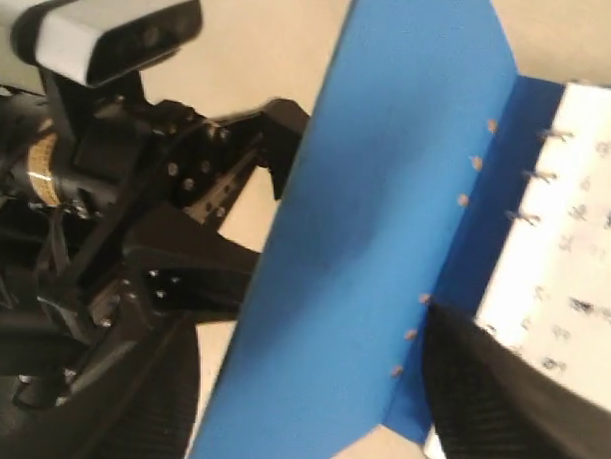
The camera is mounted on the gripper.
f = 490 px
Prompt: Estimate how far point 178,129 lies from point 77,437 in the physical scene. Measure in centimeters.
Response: Somewhere around 16.4 cm.

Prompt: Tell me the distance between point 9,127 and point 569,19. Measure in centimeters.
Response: Roughly 27.2 cm.

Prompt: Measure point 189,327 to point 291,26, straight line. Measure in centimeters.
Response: Looks like 35.0 cm.

